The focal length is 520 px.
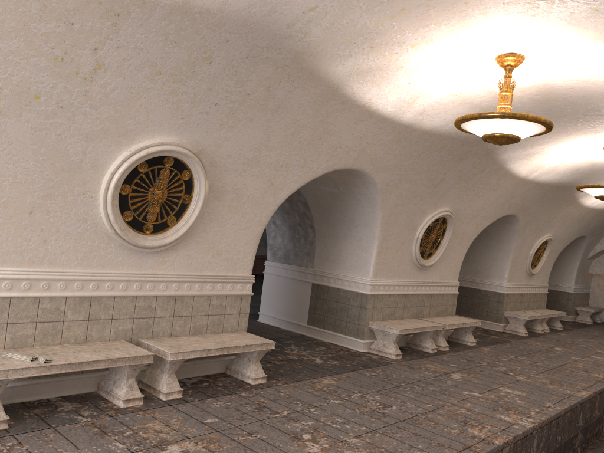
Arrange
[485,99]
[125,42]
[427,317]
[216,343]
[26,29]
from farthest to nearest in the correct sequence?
1. [427,317]
2. [485,99]
3. [216,343]
4. [125,42]
5. [26,29]

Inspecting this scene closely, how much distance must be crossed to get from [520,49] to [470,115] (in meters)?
0.86

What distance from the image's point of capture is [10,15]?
381 cm

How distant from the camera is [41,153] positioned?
4.59 metres

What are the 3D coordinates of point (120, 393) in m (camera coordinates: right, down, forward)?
(-1.75, 1.61, 5.04)

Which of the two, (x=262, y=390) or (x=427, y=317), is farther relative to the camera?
(x=427, y=317)

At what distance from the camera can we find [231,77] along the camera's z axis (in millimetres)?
5164

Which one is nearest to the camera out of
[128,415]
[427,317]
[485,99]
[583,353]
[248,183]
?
[128,415]

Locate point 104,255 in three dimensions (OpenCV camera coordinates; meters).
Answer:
(-2.00, 0.30, 5.30)

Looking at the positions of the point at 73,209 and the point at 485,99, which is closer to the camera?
the point at 73,209

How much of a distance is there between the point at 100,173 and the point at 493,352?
822 centimetres

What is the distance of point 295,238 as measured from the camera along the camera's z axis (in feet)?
32.9

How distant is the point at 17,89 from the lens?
420cm

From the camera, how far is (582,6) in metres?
4.02

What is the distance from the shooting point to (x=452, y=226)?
10.1m

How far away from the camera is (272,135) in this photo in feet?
19.9

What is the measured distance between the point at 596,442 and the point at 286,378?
5.80 metres

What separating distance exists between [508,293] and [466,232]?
3454 millimetres

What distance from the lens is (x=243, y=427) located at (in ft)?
15.8

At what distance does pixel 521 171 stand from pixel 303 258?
4520 millimetres

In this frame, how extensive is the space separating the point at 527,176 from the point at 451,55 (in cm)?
558

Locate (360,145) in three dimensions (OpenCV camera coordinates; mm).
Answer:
(795, -1090, 7084)

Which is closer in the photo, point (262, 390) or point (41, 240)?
point (41, 240)
